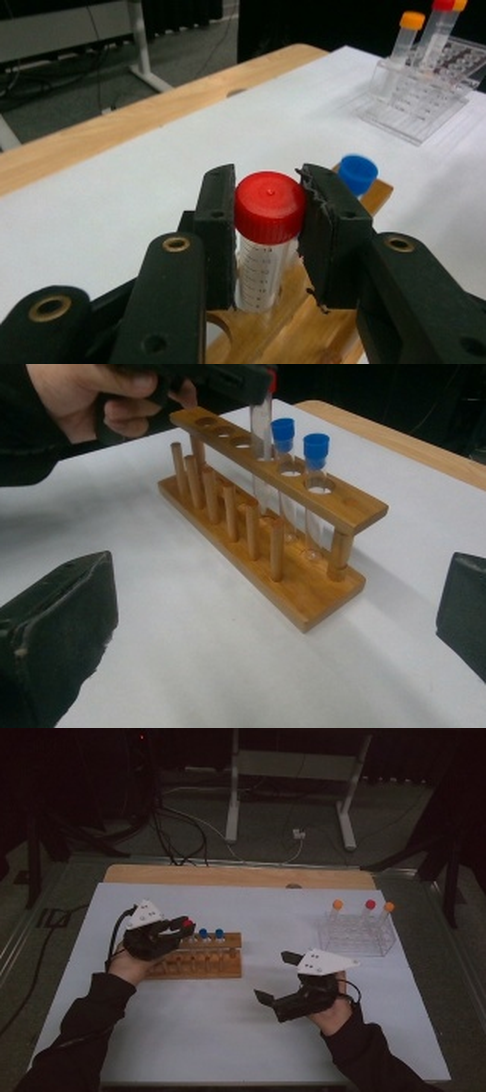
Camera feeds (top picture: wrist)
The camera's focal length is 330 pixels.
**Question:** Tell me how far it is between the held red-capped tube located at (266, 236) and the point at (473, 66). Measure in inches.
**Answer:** 16.5

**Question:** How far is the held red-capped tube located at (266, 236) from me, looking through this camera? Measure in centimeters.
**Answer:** 9.0

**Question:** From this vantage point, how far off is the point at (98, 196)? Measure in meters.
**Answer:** 0.289

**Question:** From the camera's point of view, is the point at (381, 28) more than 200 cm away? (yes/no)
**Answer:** no

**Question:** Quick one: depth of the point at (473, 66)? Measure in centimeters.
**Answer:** 38.4

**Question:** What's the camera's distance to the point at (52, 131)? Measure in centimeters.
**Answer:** 140.0

